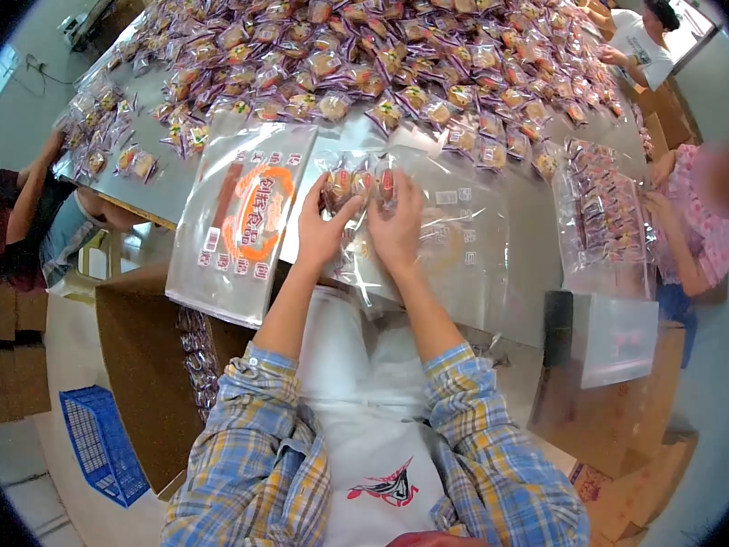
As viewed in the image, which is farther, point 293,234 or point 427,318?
point 293,234

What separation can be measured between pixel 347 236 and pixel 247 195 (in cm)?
21.1

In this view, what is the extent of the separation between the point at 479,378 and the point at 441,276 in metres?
0.220

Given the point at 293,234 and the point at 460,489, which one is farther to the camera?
the point at 293,234

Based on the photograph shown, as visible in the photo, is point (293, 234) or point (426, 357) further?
point (293, 234)

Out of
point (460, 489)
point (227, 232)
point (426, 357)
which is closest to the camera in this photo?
point (460, 489)

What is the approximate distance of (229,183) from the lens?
1.600 ft

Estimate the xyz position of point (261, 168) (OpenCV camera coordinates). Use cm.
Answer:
(-20.2, -20.5, 49.6)

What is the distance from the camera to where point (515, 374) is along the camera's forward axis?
4.086ft

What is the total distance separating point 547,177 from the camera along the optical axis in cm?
51.6

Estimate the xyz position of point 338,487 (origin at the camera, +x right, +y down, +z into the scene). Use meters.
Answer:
(-0.033, 0.251, 0.258)

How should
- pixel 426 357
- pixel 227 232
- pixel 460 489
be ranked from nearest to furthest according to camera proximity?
pixel 460 489, pixel 426 357, pixel 227 232

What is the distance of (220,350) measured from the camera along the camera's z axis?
853mm

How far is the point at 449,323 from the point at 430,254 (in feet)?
0.506

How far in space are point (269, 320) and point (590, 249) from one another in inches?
27.50

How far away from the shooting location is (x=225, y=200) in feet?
1.577

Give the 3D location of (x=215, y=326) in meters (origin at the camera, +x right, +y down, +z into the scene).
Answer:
(-0.515, 0.183, 0.863)

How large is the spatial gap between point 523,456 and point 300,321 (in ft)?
1.092

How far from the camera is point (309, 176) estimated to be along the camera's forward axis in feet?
1.637

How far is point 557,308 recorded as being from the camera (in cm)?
49.2

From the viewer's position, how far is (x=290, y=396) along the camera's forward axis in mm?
329

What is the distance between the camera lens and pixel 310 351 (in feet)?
1.735

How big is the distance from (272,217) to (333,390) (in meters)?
0.334
